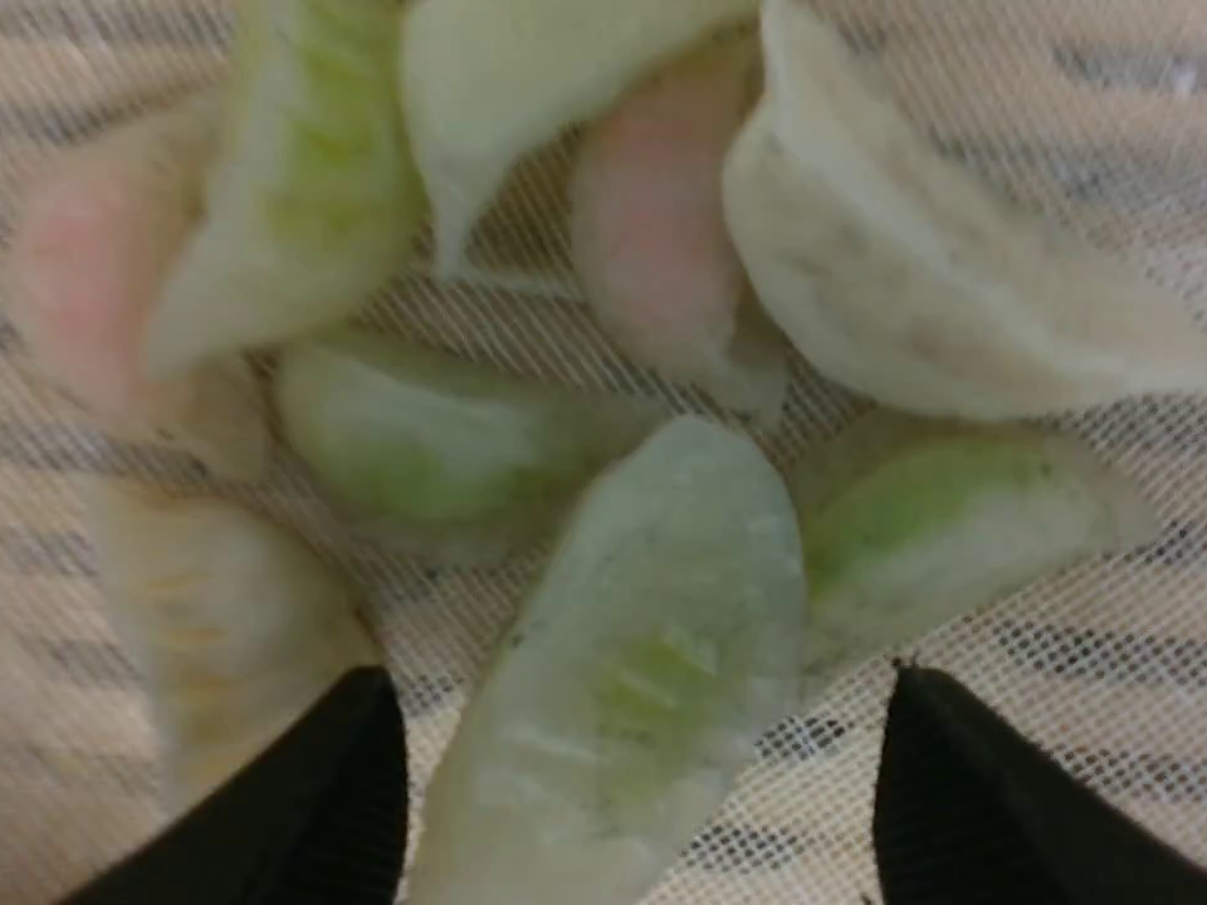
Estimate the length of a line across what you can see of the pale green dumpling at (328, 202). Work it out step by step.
Physical size ≈ 1.9 cm
Opposite edges: (216, 170), (417, 228)
Size in the image = √((417 − 216)² + (228 − 170)²) = 209 px
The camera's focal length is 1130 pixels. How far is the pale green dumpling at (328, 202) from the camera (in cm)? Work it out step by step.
Distance = focal length × physical size ÷ size in the image = 1130 × 1.9 ÷ 209 = 10.3 cm
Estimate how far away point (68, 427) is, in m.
0.14
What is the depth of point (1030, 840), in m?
0.08
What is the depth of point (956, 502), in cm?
12.0
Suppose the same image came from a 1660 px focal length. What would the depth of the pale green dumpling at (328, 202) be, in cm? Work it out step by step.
Distance = focal length × physical size ÷ size in the image = 1660 × 1.9 ÷ 209 = 15.1 cm
